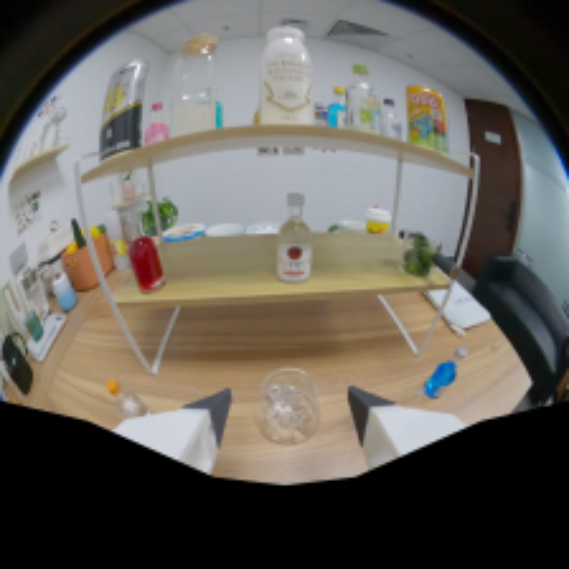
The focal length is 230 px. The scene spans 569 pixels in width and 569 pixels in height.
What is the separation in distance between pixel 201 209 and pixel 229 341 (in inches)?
72.99

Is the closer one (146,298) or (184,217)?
(146,298)

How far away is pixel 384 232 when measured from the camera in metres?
0.67

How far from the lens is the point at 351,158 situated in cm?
176.1

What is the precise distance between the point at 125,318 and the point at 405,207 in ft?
8.28

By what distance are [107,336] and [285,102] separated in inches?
21.25

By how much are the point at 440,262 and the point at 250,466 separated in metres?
0.34

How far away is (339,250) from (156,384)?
14.71 inches

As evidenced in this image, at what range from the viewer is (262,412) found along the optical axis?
0.23 meters

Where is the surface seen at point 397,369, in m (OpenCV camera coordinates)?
(0.192, 0.143, 0.325)

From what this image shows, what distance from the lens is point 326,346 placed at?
380mm

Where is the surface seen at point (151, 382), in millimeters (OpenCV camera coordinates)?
(-225, 163, 299)

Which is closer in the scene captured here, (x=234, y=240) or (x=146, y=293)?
(x=146, y=293)

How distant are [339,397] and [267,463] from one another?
14.3cm

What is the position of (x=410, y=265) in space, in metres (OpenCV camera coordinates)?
(0.172, -0.028, 0.269)

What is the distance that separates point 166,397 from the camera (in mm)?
278

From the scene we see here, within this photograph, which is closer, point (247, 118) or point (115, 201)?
point (115, 201)

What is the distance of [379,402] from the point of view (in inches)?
3.68

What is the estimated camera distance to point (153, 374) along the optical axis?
0.31m

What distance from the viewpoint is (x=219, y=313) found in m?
0.46

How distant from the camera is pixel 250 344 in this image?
38.7cm

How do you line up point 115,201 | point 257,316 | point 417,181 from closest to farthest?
point 257,316 → point 115,201 → point 417,181

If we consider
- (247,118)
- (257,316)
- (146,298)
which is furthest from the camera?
(247,118)
